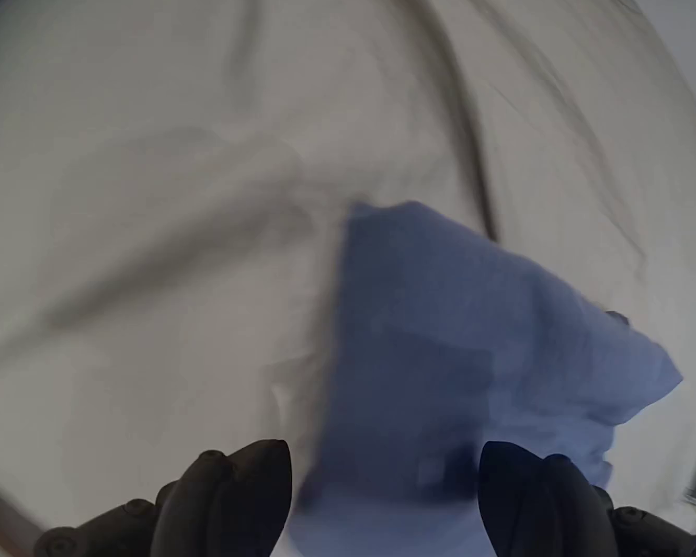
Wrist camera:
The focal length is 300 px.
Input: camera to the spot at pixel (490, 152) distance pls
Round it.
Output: Its depth is about 16 cm.
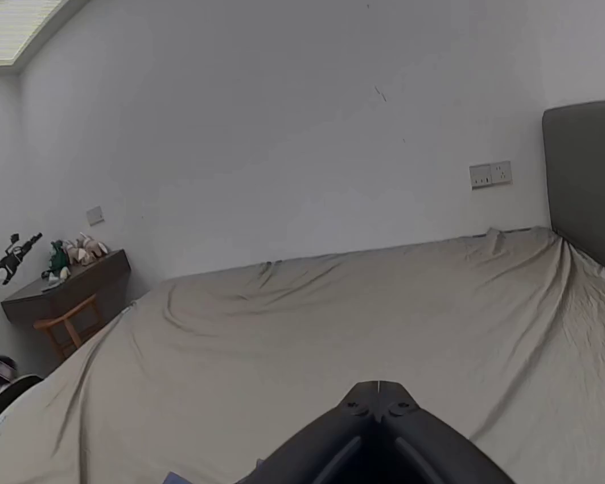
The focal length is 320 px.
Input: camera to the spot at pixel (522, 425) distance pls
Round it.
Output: Its depth is about 37 cm.
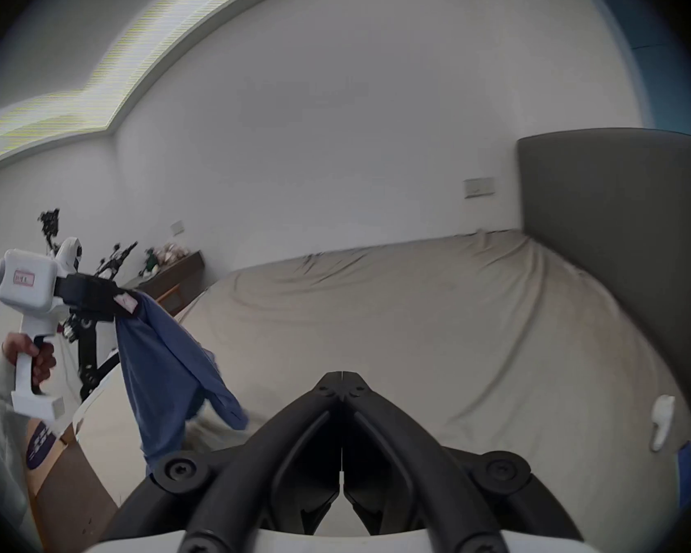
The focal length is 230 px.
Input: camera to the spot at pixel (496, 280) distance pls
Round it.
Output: Its depth is about 72 cm.
